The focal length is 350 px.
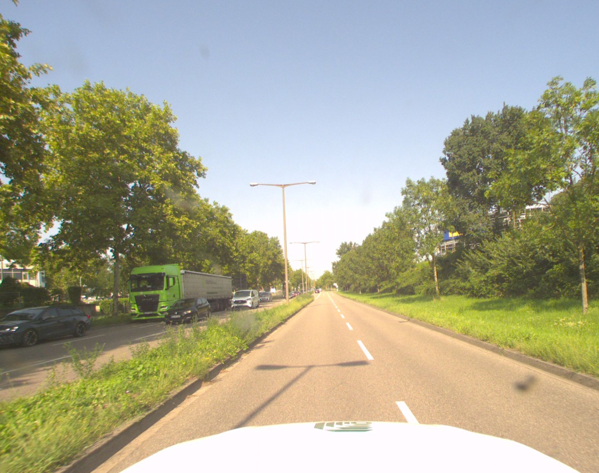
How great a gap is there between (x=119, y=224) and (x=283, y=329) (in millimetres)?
13419

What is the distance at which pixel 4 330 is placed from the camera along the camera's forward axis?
13109 mm

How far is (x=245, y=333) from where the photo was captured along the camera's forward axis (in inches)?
359

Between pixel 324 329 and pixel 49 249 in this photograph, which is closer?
pixel 324 329

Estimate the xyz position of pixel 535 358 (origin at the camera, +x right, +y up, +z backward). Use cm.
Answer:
(458, -231, -614)

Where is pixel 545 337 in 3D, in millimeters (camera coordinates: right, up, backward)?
(5268, -2107, -6815)

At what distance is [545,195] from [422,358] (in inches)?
369

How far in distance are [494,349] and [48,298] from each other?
3685cm

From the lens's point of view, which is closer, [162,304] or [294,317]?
[294,317]

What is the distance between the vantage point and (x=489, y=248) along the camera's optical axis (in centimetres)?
2383

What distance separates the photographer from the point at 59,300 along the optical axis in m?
34.2

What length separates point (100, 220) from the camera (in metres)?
21.3

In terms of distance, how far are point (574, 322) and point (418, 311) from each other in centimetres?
830

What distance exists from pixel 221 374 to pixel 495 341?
6.40m

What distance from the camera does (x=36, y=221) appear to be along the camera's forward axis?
88.4 feet

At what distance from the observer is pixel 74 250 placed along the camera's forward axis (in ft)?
83.9

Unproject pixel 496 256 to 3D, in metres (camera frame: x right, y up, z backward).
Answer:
(12.37, -1.18, -20.99)

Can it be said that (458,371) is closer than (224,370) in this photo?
Yes

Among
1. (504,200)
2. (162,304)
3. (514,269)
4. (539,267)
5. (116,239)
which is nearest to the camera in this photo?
(504,200)

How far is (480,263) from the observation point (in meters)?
25.2

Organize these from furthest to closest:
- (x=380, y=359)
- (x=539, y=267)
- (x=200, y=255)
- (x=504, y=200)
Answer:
(x=200, y=255), (x=539, y=267), (x=504, y=200), (x=380, y=359)

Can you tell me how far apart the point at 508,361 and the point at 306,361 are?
14.1 ft

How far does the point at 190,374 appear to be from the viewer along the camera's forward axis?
567 cm
